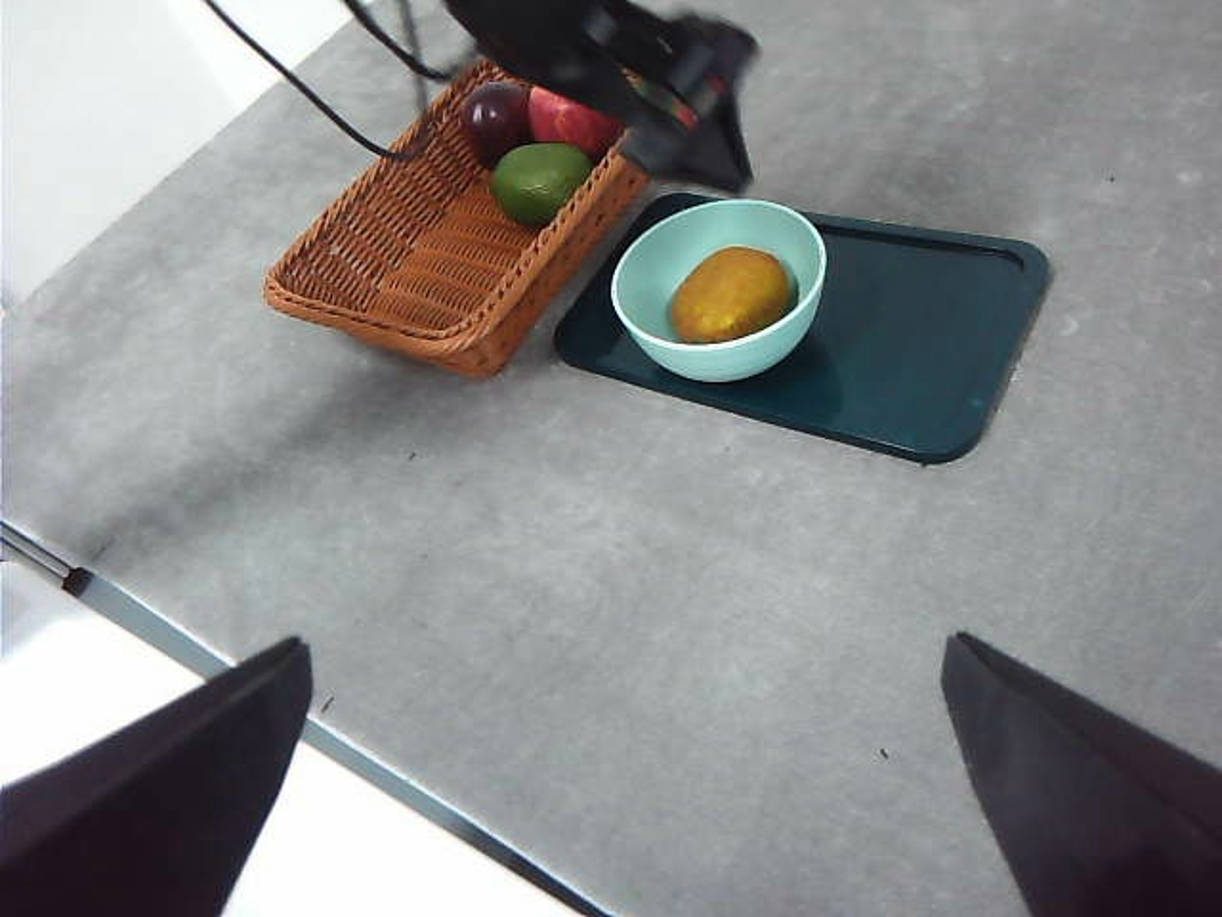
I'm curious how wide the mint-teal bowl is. 11.9 centimeters
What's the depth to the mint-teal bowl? 51.6 centimeters
